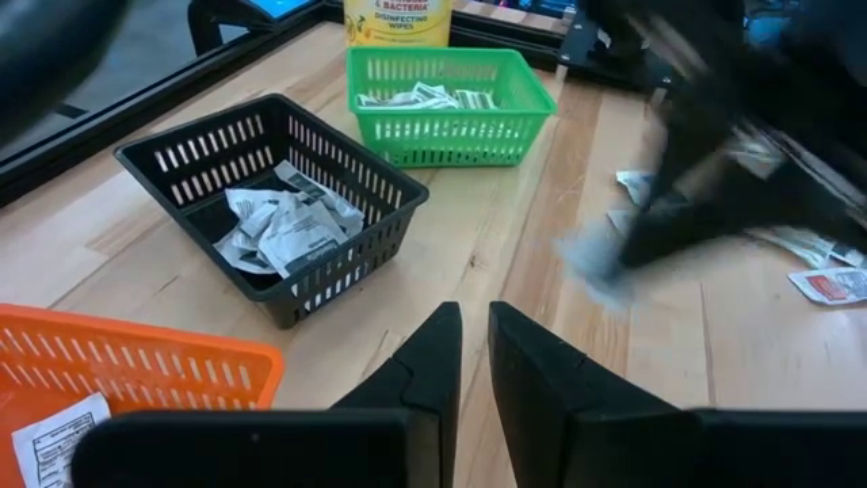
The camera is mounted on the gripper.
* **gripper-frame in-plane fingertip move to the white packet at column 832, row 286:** 261 mm right, 71 mm down
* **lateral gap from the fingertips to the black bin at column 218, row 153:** 162 mm left
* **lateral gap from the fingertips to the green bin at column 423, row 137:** 21 mm left
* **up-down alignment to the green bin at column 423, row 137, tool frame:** 21 mm up
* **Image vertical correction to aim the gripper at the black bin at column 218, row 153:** Up
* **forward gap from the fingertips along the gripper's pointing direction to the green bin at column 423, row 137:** 242 mm
